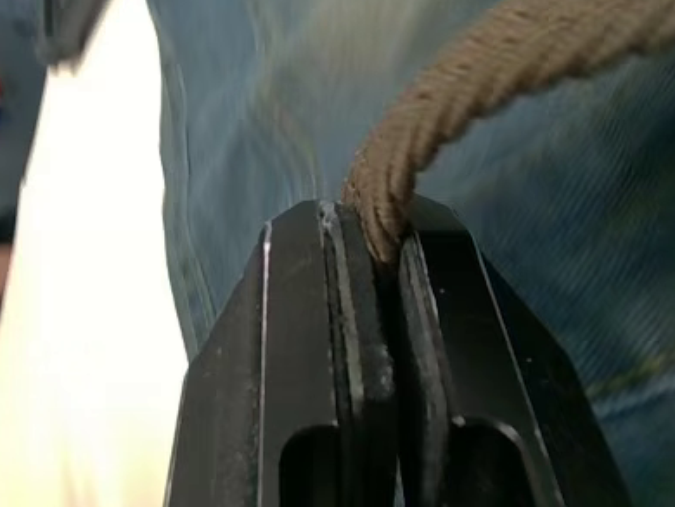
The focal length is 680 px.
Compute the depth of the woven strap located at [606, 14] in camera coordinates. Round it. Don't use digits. seven centimetres
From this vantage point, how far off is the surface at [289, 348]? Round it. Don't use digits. six centimetres
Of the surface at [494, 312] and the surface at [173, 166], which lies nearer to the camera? the surface at [494, 312]
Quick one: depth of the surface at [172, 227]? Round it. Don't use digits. twenty-seven centimetres
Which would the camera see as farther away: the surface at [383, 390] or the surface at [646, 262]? the surface at [646, 262]
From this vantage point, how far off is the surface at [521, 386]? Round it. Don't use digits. six centimetres
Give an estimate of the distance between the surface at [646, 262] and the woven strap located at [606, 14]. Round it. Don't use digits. four centimetres
